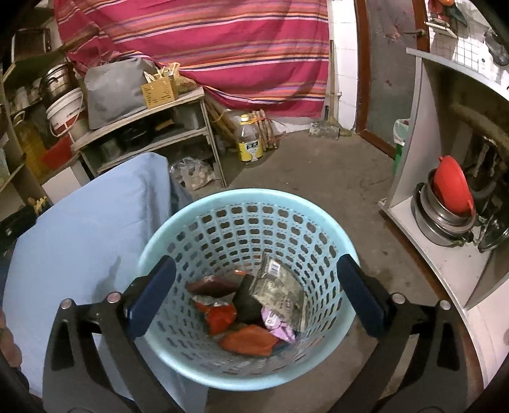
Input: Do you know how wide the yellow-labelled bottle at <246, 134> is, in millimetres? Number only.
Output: 146
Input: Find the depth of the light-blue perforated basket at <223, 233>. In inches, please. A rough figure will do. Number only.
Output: 12
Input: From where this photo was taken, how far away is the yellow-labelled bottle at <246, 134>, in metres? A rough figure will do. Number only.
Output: 1.15
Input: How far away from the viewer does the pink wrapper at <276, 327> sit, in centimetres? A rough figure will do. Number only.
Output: 26
